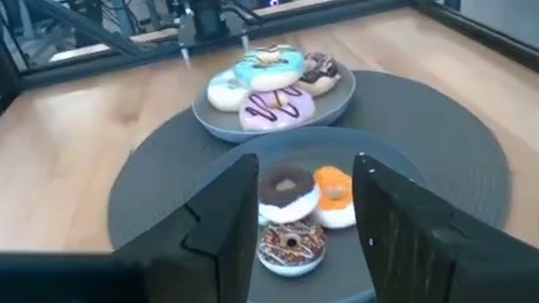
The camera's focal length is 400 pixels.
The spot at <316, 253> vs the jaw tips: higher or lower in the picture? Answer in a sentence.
In the picture, the spot at <316, 253> appears lower than the jaw tips.

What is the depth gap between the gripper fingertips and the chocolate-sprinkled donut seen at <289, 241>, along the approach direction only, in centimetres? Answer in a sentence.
Looking down the gripper's axis, the fingertips are behind the chocolate-sprinkled donut seen at <289, 241> by 13.9 cm.

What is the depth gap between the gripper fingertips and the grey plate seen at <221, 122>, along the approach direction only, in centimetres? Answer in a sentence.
Looking down the gripper's axis, the fingertips are behind the grey plate seen at <221, 122> by 33.3 cm.

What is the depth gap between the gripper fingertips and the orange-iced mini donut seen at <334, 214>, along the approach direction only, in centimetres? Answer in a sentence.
Looking down the gripper's axis, the fingertips are behind the orange-iced mini donut seen at <334, 214> by 15.7 cm.

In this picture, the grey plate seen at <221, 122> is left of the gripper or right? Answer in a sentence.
Relative to the end effector, the grey plate seen at <221, 122> falls on the left.

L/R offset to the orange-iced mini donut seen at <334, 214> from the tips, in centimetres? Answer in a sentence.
To be in line with the orange-iced mini donut seen at <334, 214>, the fingertips should slide 3.8 cm to the right.

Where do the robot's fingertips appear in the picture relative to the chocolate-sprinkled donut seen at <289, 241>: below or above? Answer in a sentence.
In the picture, the robot's fingertips are above the chocolate-sprinkled donut seen at <289, 241>.

